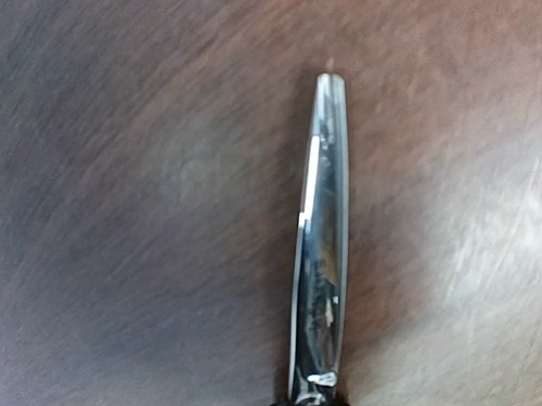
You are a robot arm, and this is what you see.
Which of the surface at (66, 221) and the surface at (9, 354) is at the front, depth-wise? -> surface at (66, 221)
Check whether the distance from the camera to the surface at (183, 295) is below 4 centimetres. -> no
Can you tell how far the surface at (227, 206) is from the camera? (in cm) Number only. -> 7.2
Camera-to-surface at (531, 353) range? (in cm) Number only. -> 7.2
